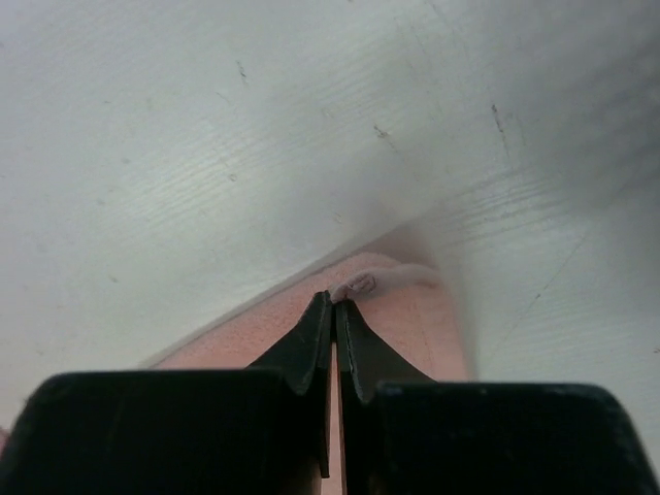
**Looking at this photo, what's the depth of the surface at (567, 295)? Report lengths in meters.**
0.173 metres.

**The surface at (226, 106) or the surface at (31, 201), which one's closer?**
The surface at (226, 106).

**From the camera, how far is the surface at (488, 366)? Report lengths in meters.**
0.193 metres.

